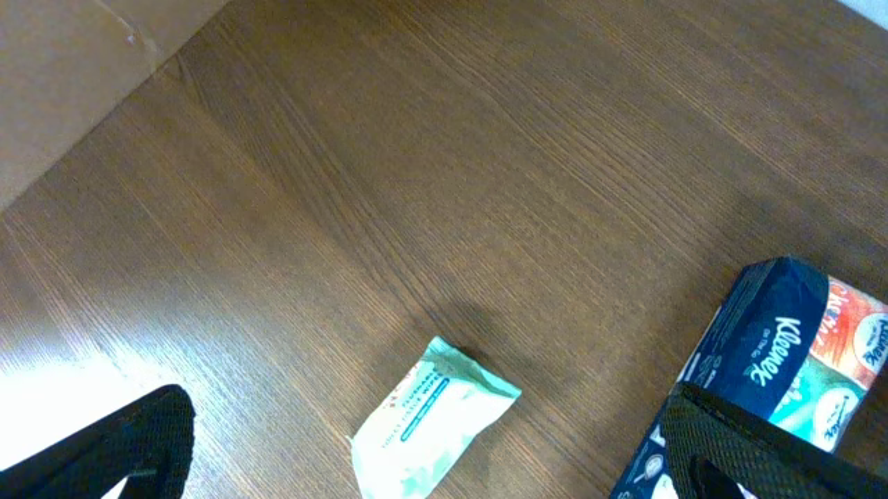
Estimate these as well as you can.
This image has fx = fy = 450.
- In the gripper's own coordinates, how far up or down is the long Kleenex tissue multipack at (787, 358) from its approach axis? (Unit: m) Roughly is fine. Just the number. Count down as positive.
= 0.10
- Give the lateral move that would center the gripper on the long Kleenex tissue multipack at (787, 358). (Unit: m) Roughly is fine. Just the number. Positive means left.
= -0.20
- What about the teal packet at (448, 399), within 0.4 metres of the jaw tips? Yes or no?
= Yes.
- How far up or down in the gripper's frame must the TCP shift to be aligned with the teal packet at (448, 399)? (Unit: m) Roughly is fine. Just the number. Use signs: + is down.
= 0.14
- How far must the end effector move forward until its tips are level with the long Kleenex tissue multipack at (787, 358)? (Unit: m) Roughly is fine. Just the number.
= 0.13
